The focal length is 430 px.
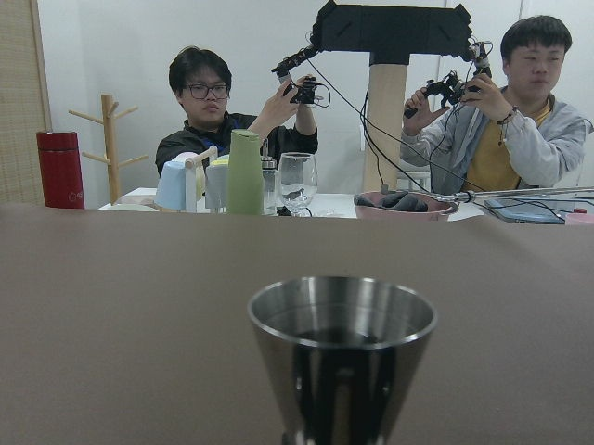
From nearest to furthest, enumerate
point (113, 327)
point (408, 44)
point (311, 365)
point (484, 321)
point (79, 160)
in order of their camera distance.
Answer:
point (311, 365) < point (113, 327) < point (484, 321) < point (79, 160) < point (408, 44)

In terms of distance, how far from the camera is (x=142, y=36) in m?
2.361

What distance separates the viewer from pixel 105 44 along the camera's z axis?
2.371 m

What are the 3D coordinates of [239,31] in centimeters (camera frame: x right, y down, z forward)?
(-31.6, -106.0, 236.5)

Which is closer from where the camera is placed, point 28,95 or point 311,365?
point 311,365

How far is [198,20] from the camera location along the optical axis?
2.343 m

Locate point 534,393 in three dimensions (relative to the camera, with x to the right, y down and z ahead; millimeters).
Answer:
(161, 115, 294)

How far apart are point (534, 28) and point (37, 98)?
1.777 meters

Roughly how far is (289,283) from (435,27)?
1.206 metres

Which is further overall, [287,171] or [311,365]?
[287,171]

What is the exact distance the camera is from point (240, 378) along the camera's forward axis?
0.992ft

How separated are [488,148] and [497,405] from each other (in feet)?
4.765

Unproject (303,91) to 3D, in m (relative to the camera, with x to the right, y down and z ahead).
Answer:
(0.019, -0.412, 1.328)

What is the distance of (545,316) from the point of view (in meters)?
0.403

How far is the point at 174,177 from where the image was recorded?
825 mm

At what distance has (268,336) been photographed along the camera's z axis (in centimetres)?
14.7

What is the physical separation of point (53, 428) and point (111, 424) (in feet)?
0.108

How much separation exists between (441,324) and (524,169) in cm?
112.4

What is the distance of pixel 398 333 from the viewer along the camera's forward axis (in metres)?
0.173

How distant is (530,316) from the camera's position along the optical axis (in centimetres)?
40.2

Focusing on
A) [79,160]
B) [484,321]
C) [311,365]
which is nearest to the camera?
[311,365]

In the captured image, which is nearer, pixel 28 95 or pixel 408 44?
pixel 408 44

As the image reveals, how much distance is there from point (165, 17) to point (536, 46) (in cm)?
185.5
